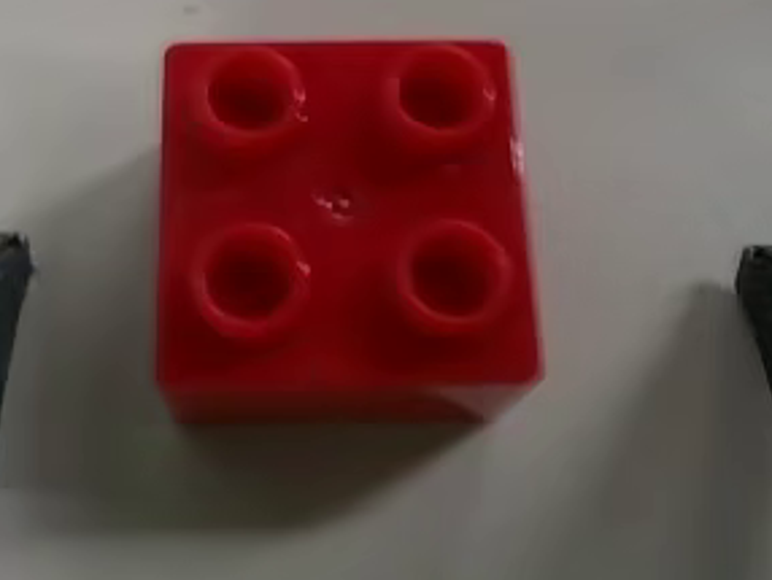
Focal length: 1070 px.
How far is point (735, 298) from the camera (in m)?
0.108
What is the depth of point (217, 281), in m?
0.090
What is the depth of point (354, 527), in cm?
10.1
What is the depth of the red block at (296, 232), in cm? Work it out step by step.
Physical size ≈ 3.1 cm
Opposite edges: (160, 232), (527, 232)
Size in pixels = 527 - 160 = 367 px
Distance = focal length × physical size / size in pixels = 1070 × 3.1 / 367 = 9.0 cm
